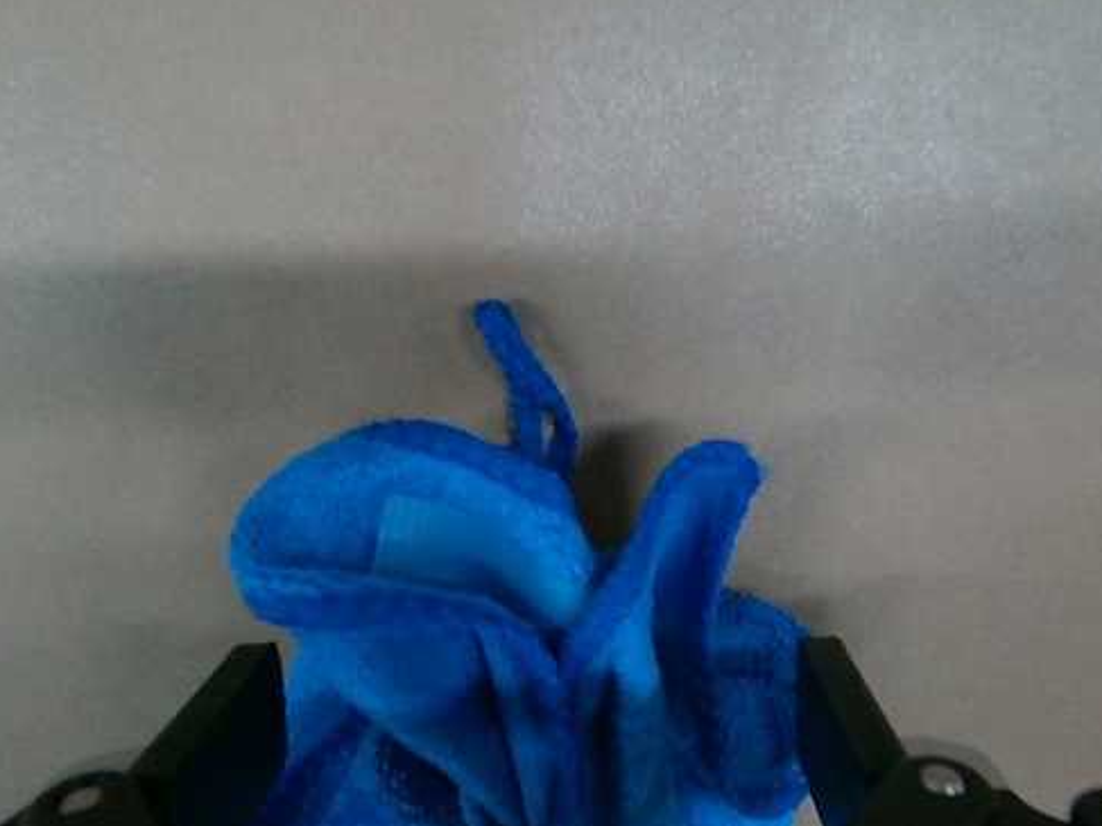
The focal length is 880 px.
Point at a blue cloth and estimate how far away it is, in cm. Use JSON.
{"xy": [519, 702], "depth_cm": 12.5}
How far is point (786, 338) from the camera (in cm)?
16.1
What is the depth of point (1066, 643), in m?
0.171
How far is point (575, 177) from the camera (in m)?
0.156
